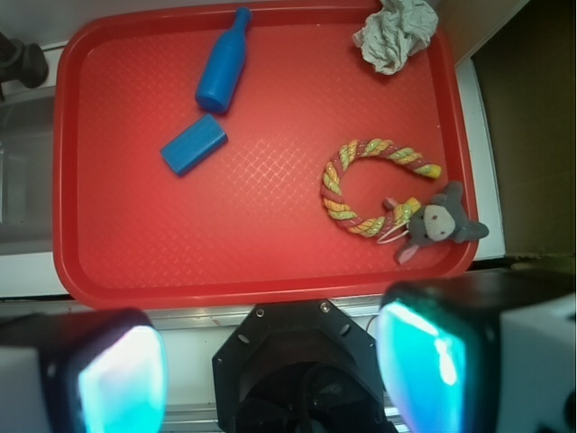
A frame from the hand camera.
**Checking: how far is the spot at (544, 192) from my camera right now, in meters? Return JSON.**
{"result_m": 0.250}

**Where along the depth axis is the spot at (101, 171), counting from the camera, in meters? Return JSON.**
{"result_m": 0.287}

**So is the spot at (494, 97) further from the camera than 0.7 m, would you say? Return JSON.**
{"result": false}

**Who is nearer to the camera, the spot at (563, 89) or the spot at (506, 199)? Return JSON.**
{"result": "spot at (563, 89)"}

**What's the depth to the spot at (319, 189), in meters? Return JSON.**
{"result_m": 0.292}

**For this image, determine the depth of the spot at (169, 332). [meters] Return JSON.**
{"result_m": 0.280}

